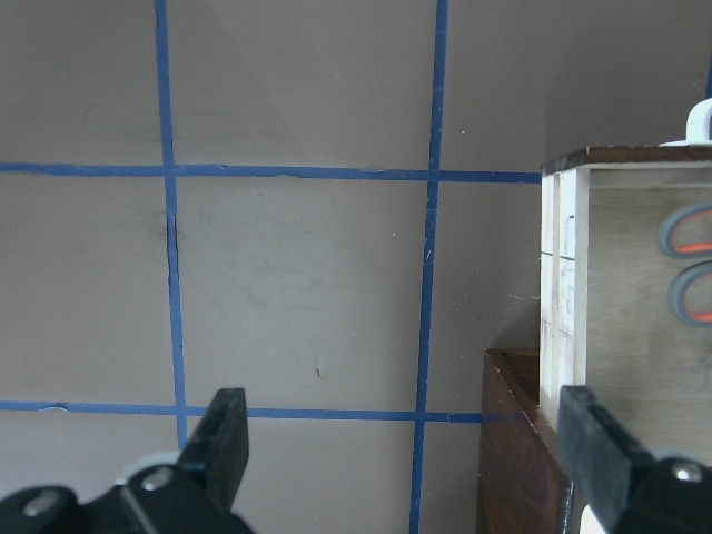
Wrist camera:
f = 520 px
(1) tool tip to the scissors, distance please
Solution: around 30.6 cm
